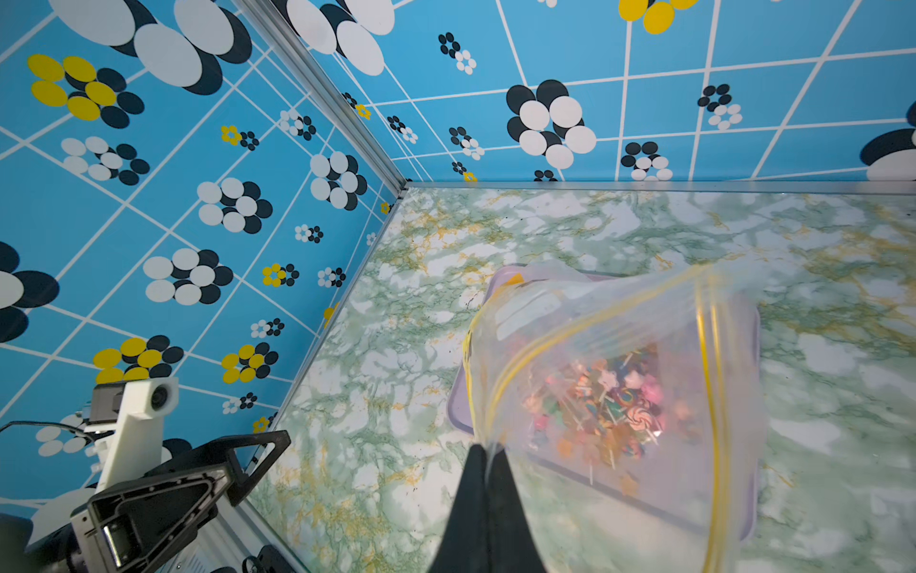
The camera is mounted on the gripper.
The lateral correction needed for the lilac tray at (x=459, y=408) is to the left.
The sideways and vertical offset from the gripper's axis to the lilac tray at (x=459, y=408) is 2.7 cm left and 30.0 cm down.
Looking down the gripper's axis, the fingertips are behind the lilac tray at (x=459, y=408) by 29.9 cm.
